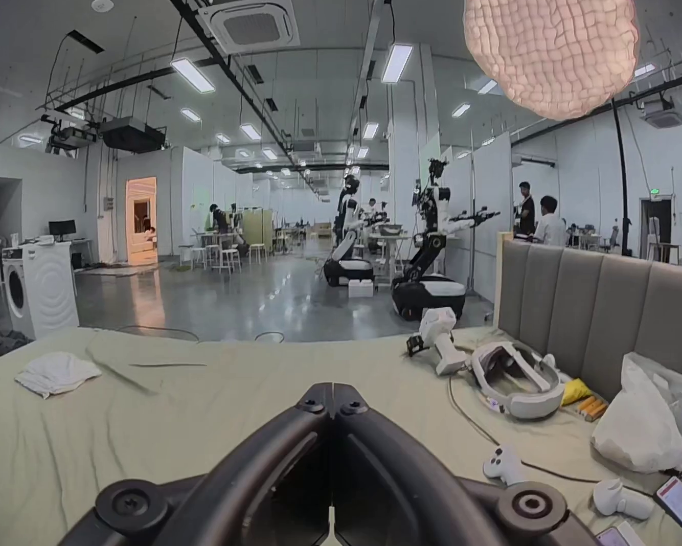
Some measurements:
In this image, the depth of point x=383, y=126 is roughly 6.62 m.
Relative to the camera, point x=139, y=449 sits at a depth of 0.42 m.
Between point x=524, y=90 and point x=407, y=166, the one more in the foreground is point x=524, y=90.
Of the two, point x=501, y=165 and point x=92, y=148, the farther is point x=92, y=148.
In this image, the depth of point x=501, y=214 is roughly 2.55 m.
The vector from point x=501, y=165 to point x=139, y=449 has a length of 3.15 m.
